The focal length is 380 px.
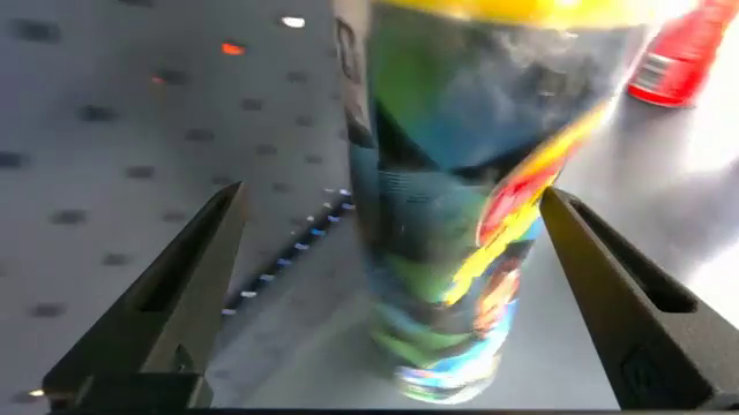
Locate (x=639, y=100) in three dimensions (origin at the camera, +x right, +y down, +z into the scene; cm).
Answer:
(27.5, -11.5, 37.9)

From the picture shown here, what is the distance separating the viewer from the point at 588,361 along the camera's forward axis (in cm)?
21.7

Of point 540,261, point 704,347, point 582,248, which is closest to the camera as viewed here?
point 704,347

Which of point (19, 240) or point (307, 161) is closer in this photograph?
point (19, 240)

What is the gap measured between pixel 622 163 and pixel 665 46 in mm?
120

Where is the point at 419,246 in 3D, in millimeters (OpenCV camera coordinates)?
(13, 9, 98)

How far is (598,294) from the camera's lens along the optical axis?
94 millimetres

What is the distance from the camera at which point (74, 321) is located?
133 mm

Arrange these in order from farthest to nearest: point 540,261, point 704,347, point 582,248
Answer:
point 540,261 → point 582,248 → point 704,347

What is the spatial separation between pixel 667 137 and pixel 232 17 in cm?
38.3

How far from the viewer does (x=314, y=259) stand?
0.21 m

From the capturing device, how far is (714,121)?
0.35m

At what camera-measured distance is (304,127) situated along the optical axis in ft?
0.58

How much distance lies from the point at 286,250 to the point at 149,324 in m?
0.13

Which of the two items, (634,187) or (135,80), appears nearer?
(135,80)

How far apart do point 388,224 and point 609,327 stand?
0.194 feet

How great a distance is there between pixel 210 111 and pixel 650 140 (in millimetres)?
374

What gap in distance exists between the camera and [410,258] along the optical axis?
0.10 metres

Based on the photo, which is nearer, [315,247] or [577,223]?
[577,223]

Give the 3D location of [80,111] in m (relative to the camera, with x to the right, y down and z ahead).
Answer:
(-0.081, -0.029, 0.104)

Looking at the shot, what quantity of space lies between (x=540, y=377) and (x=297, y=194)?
17.2 cm

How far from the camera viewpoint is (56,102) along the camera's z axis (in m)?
0.10

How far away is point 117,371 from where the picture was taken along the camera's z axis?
2.55 inches
